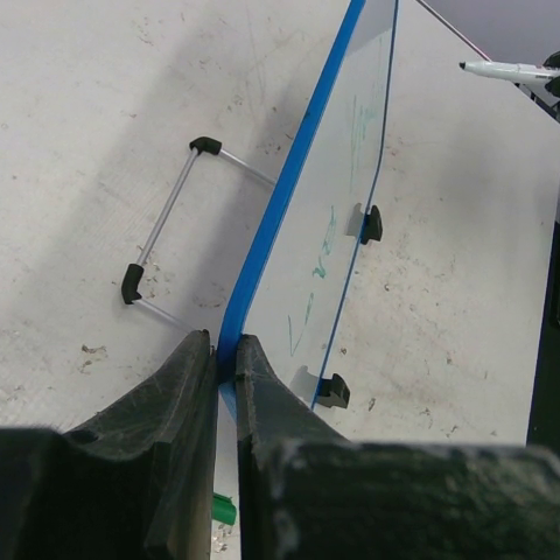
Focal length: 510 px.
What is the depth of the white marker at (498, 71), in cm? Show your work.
True span ≈ 5.3 cm
Edge pixels: (459, 67), (556, 77)
Span in pixels = √((556 − 459)² + (77 − 67)²) = 98 px
Distance = focal length × true span ÷ span in pixels = 510 × 5.3 ÷ 98 = 27.6 cm
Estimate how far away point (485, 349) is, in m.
0.453
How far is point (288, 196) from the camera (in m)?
0.161
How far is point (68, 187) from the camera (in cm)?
33.9
